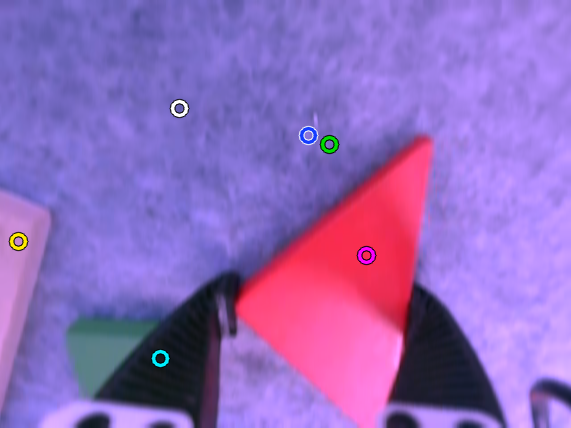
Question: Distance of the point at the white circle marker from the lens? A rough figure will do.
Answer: around 10 cm

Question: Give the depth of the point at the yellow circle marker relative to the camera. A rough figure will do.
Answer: around 10 cm

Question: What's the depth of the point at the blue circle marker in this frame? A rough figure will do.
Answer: around 10 cm

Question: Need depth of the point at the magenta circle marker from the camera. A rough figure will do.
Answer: around 10 cm

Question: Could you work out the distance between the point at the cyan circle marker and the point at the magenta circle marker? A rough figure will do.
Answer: around 5 cm

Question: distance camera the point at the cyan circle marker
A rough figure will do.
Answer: around 9 cm

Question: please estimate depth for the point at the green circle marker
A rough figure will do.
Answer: around 10 cm

